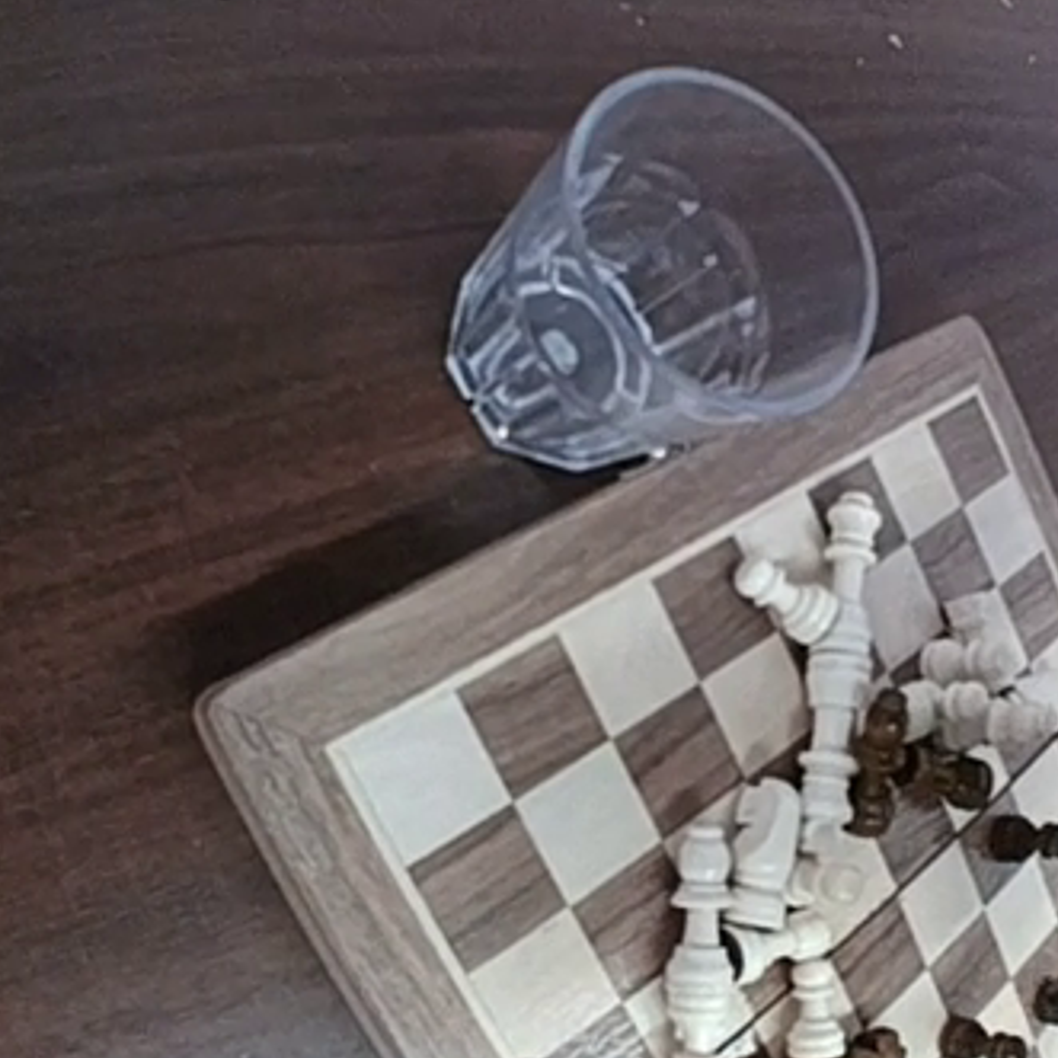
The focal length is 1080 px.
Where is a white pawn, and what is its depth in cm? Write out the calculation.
Pixel: (807, 605)
Edges: (733, 576), (828, 623)
Span in the image = √((828 − 733)² + (623 − 576)²) = 106 px
Real span ≈ 2.9 cm
Distance = focal length × real span / span in the image = 1080 × 2.9 / 106 = 29.5 cm
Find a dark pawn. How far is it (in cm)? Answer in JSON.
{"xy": [1018, 842], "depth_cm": 31.8}
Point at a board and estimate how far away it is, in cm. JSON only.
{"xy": [471, 771], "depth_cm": 24.6}
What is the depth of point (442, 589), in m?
0.25
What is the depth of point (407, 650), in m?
0.24
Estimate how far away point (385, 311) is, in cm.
28.0
